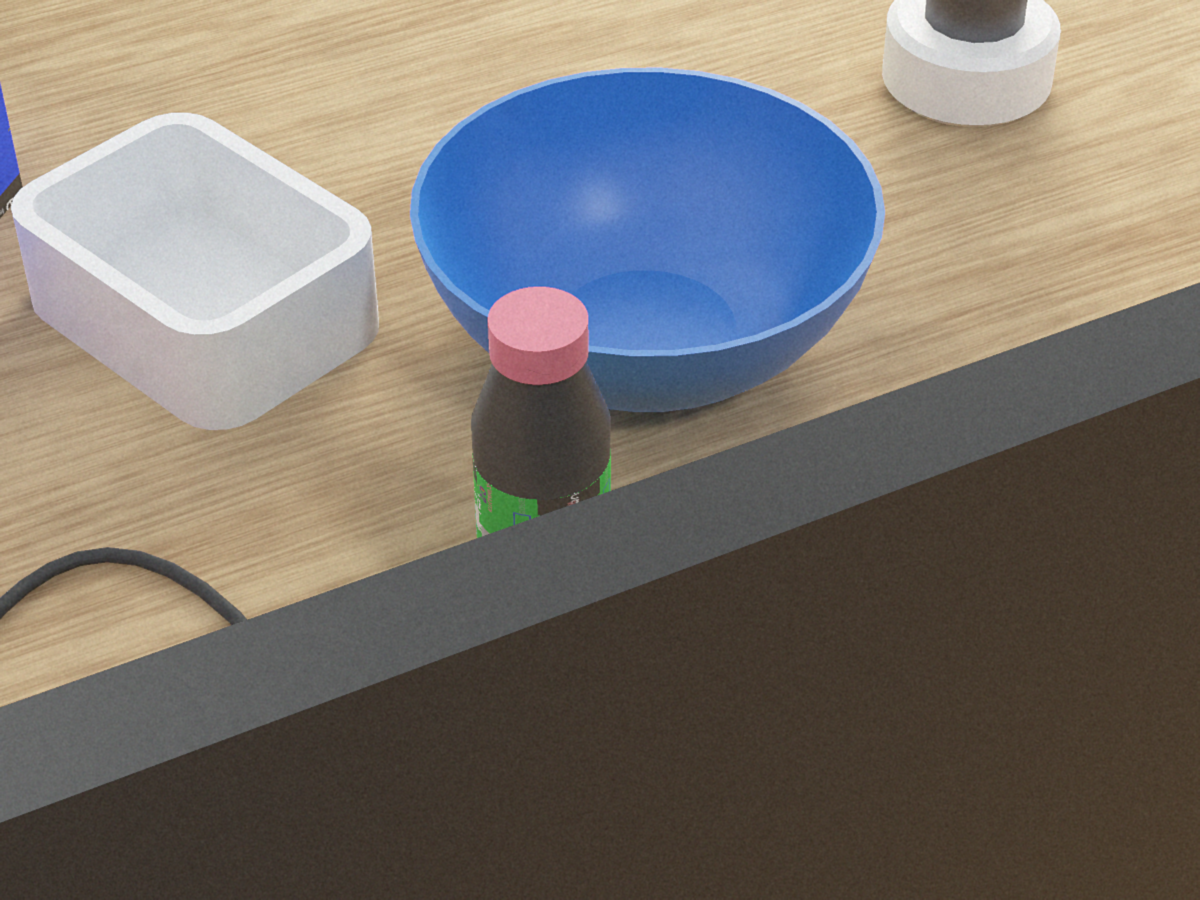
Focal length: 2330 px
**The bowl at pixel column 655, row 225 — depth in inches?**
36.6 inches

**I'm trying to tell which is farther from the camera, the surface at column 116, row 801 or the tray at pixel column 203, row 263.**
the tray at pixel column 203, row 263

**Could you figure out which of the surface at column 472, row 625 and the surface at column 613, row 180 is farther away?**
the surface at column 613, row 180

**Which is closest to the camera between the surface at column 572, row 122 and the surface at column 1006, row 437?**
the surface at column 1006, row 437

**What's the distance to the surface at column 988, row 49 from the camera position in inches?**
38.5 inches

